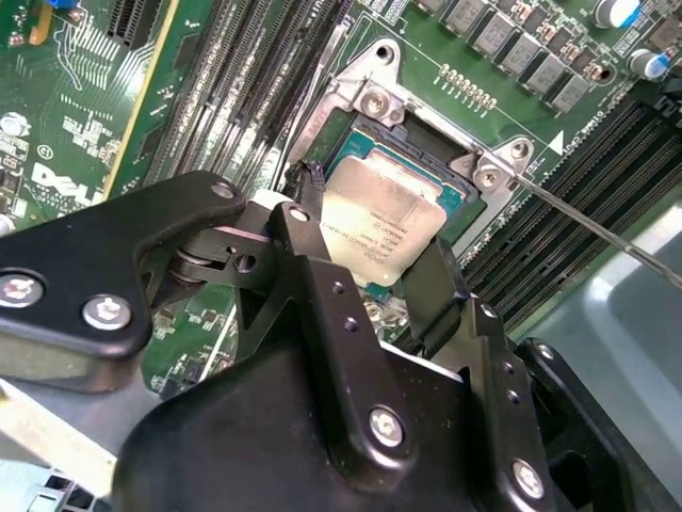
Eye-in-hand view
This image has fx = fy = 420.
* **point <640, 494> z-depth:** 3 in
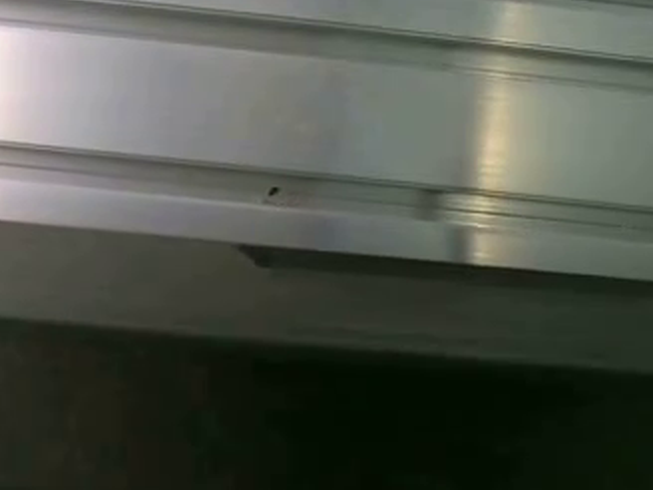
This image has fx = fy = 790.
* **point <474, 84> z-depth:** 9 in
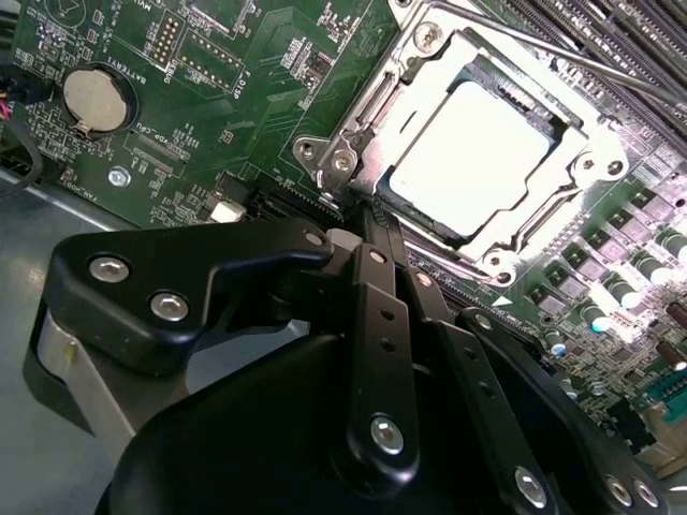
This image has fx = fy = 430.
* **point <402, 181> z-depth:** 6 in
